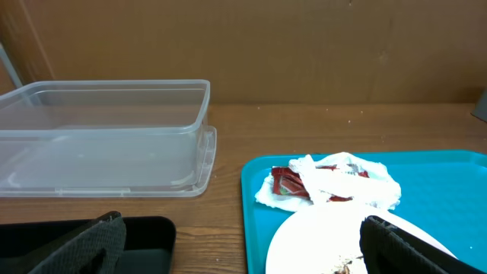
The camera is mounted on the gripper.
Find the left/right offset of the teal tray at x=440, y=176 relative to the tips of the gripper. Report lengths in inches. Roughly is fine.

Right 12 inches.

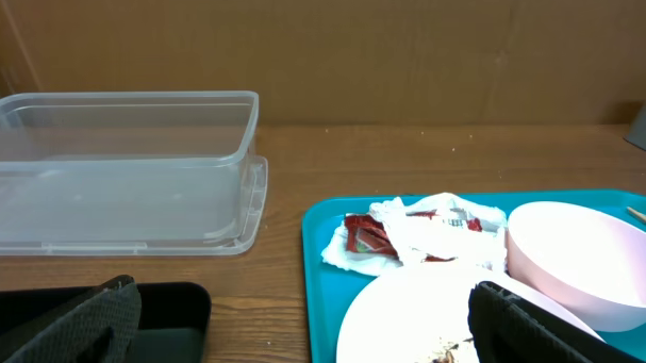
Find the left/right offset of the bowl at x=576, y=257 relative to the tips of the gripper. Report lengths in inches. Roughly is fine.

Right 10 inches.

